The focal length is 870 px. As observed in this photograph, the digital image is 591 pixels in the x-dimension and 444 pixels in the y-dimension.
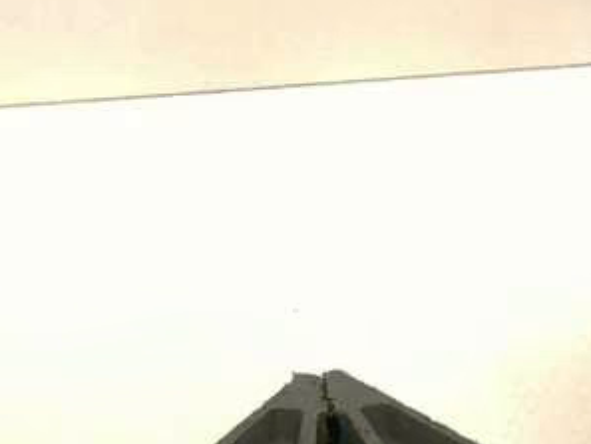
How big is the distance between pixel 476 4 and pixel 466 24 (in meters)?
0.018

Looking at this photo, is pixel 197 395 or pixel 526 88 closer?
pixel 197 395

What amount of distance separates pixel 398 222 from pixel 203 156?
14.8 cm

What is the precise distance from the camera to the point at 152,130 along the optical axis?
0.637m

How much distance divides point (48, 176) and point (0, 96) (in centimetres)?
9.0

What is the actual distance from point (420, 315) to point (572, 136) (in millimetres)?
205

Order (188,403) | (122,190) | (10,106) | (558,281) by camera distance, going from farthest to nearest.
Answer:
1. (10,106)
2. (122,190)
3. (558,281)
4. (188,403)

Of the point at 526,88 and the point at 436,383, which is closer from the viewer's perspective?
the point at 436,383

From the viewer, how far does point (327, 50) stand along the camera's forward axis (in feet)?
2.108

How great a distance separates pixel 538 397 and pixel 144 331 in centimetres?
23.1

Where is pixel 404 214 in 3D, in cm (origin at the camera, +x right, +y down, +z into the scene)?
(7.2, -0.5, 58.1)

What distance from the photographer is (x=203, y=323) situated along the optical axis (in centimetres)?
51.8

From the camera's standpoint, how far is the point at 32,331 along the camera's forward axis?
51.2cm

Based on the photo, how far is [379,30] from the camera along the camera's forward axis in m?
0.635

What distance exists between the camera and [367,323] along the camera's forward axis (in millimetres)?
519

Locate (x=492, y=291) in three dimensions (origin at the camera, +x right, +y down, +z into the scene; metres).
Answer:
(0.121, 0.044, 0.537)

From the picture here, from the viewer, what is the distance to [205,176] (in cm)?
60.3

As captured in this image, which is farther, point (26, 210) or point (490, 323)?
point (26, 210)

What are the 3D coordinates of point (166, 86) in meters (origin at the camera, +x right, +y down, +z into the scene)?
(-0.098, -0.102, 0.653)

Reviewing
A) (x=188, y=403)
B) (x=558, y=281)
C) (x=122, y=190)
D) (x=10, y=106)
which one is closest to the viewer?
(x=188, y=403)

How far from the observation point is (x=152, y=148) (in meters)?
0.623

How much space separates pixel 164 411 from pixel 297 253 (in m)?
0.138

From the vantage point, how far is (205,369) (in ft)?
1.626
